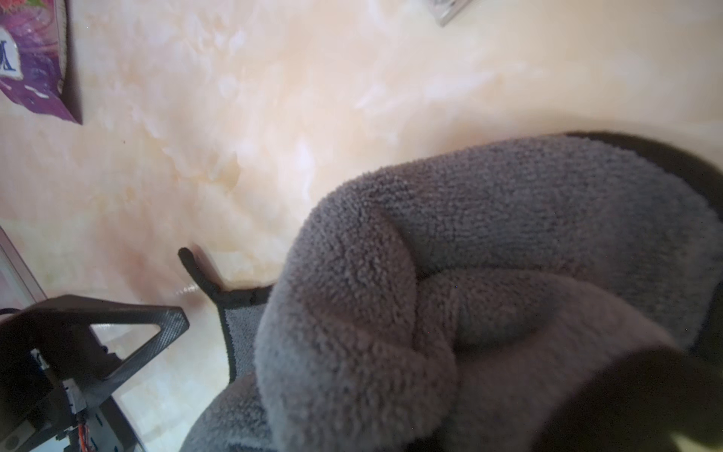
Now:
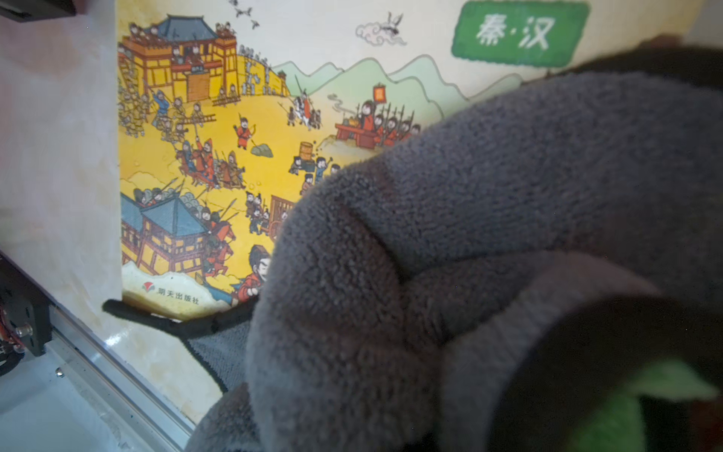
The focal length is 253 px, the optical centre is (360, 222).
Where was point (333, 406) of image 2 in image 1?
moved
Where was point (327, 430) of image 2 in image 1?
moved
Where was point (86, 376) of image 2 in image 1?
out of view
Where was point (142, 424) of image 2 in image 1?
out of view
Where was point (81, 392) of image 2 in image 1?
out of view
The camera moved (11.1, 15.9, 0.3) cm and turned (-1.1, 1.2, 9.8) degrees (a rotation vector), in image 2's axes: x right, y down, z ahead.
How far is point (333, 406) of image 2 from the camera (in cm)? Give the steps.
Same point in image 1: it moved, so can't triangulate
Estimated depth ~ 4.8 cm
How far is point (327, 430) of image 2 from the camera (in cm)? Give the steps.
Same point in image 1: it moved, so can't triangulate
Estimated depth ~ 4.6 cm
